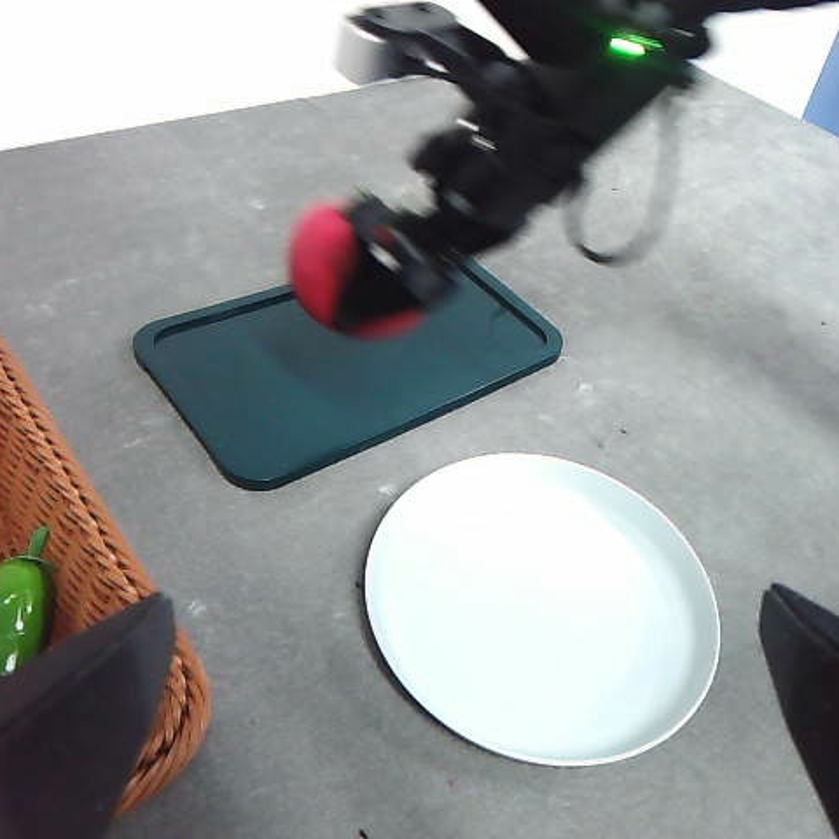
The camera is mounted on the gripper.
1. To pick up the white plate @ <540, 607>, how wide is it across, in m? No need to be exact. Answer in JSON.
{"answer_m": 0.19}
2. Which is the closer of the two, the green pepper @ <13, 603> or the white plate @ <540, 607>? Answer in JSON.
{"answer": "green pepper"}
